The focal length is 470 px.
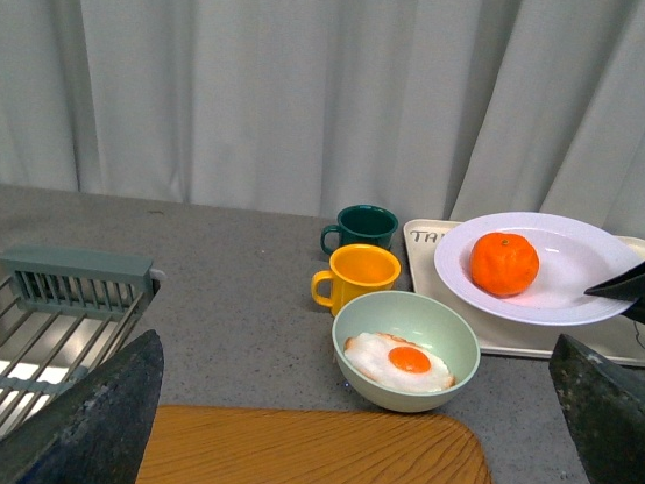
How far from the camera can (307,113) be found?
0.639 metres

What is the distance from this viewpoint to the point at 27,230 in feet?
2.114

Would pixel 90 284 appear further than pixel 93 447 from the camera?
Yes

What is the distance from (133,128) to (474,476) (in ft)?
2.014

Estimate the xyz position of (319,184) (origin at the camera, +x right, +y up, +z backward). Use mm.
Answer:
(-5, 85, -699)

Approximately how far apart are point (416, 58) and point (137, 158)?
42.4 centimetres

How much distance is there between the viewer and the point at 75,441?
6.6cm

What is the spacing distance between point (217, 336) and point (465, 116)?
17.05 inches

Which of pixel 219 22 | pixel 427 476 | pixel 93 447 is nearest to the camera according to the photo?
pixel 93 447

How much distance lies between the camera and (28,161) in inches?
28.37

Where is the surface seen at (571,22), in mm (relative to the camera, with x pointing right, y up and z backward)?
(292, 257, -560)

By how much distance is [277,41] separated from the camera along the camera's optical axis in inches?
23.40

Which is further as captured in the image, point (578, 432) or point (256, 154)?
point (256, 154)

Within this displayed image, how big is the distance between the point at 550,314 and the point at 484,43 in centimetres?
34.4

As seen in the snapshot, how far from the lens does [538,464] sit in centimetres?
38.3

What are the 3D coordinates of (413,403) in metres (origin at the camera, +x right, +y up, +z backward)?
(0.076, -0.134, -0.381)

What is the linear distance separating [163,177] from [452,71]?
0.442 metres

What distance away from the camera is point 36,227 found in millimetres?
654

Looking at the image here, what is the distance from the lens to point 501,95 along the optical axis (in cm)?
60.0

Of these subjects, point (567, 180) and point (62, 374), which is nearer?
point (62, 374)

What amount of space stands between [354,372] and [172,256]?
331 mm

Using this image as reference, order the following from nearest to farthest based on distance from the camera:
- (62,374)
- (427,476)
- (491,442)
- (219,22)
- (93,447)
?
1. (93,447)
2. (427,476)
3. (491,442)
4. (62,374)
5. (219,22)

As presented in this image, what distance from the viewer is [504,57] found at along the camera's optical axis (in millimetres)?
575
